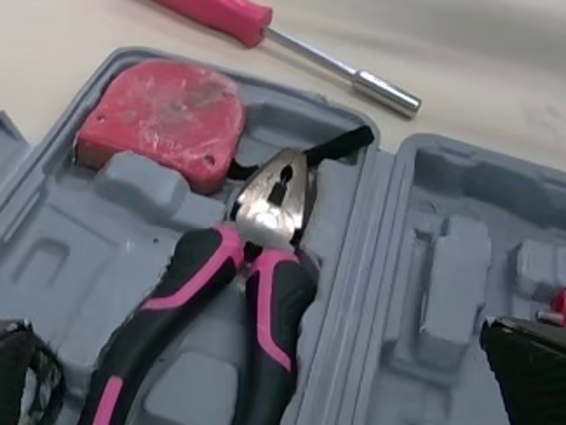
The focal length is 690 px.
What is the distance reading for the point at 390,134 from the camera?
32.8 centimetres

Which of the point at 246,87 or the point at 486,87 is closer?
the point at 246,87

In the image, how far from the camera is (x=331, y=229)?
0.259 metres

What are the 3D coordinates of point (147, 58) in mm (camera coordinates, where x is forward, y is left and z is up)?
(313, 62, 69)

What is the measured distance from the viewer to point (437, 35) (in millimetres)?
406

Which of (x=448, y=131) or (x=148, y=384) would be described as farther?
(x=448, y=131)

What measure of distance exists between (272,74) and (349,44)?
0.180 feet

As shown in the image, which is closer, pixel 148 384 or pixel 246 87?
pixel 148 384

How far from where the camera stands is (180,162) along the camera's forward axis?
26.9 cm

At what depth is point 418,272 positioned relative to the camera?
0.255 meters

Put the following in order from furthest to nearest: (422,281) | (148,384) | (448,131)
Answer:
1. (448,131)
2. (422,281)
3. (148,384)

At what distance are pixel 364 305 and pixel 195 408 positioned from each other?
0.072 metres

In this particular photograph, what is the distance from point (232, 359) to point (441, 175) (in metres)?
0.128

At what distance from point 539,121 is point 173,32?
7.48 inches

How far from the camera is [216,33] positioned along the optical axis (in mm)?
369

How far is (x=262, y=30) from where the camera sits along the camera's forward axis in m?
0.364

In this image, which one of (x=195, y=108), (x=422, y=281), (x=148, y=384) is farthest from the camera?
(x=195, y=108)

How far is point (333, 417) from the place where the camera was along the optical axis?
0.202m

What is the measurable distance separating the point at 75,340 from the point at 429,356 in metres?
0.116

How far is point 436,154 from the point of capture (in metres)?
0.292

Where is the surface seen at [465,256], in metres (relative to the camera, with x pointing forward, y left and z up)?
(0.262, -0.067, -0.017)

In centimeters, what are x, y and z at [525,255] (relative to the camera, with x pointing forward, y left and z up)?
(26.4, -8.9, -1.6)

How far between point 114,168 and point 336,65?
0.145 meters
